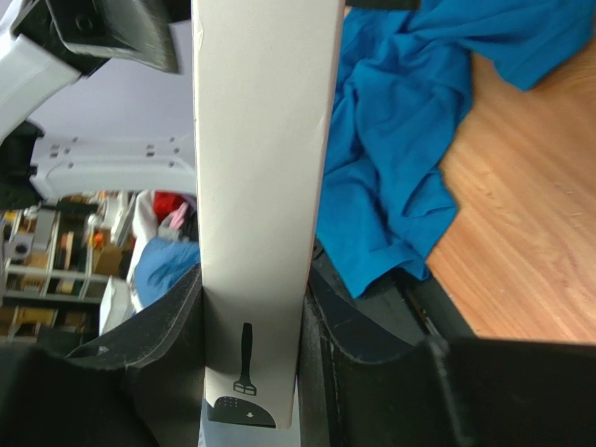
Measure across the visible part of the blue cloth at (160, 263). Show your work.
Actual span ≈ 14.4 cm
Edge pixels: (135, 287), (185, 241)
Span in pixels = sqrt((185 - 135)^2 + (287 - 241)^2) = 68 px
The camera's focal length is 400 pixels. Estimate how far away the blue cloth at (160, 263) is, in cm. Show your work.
Depth = focal length * actual span / span in pixels = 400 * 14.4 / 68 = 84.7 cm
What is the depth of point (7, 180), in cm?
41.8
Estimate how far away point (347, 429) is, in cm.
6.6
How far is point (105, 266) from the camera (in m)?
4.243
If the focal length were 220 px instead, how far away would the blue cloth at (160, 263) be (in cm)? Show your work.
Depth = focal length * actual span / span in pixels = 220 * 14.4 / 68 = 46.6 cm
